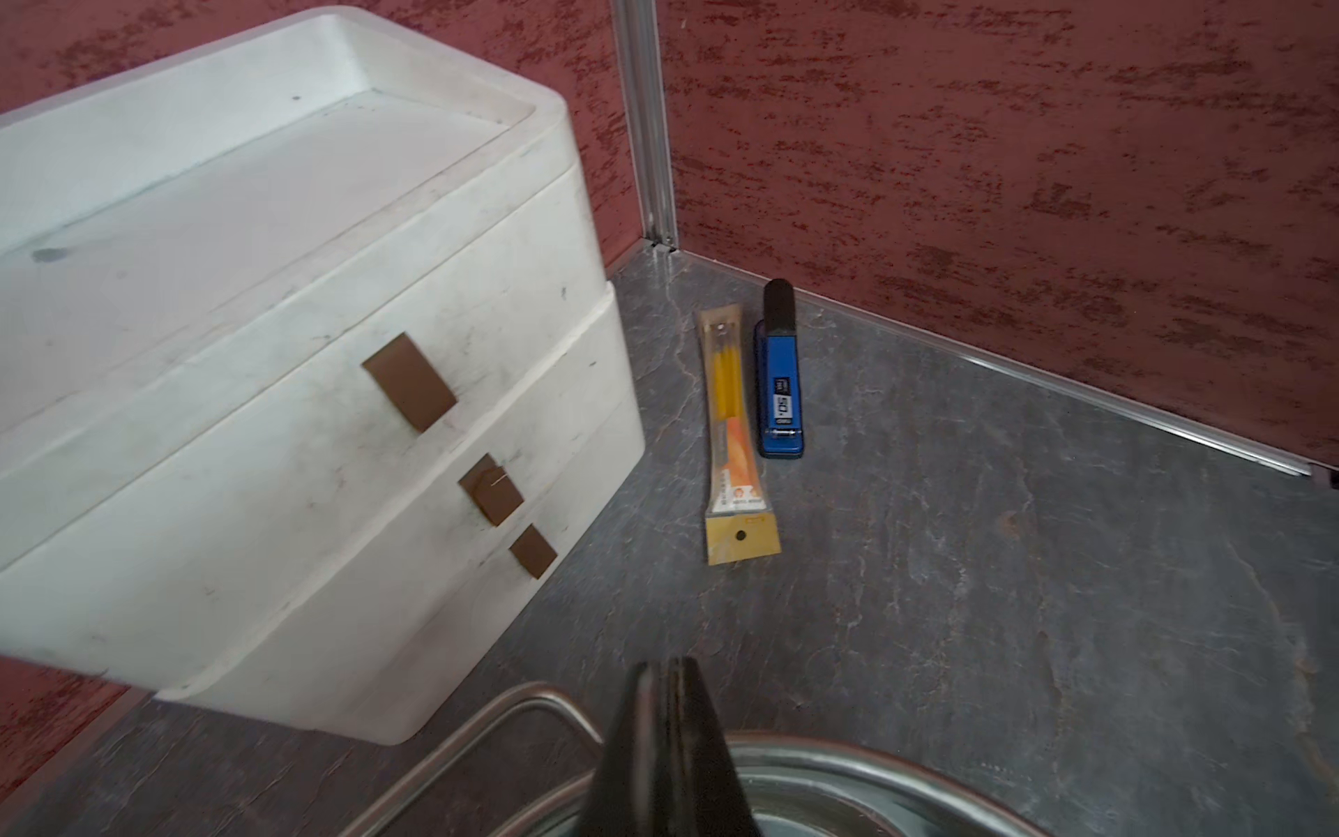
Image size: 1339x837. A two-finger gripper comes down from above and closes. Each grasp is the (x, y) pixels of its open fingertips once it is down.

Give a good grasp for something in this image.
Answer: [[747, 372], [806, 370]]

